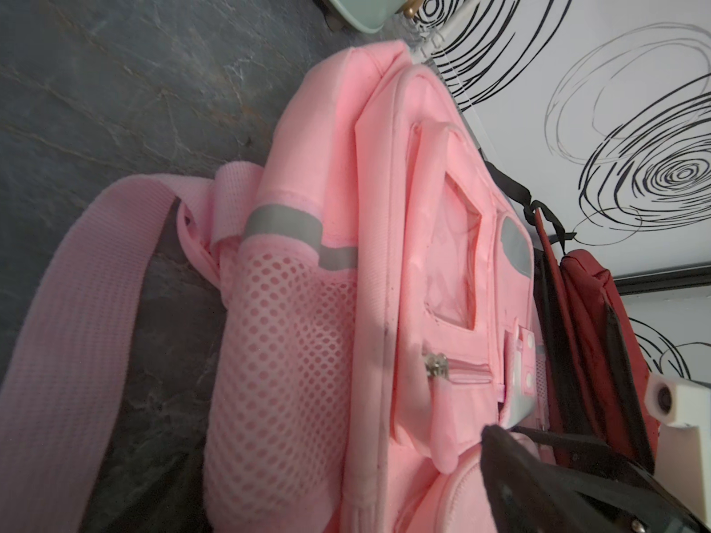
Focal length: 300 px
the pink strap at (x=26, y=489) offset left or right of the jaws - Left: 8.7 centimetres
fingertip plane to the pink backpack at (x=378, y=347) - 2.0 centimetres
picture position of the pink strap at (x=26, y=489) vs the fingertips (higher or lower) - Lower
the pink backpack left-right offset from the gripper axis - Right: 0.9 centimetres
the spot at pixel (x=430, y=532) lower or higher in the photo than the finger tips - Lower
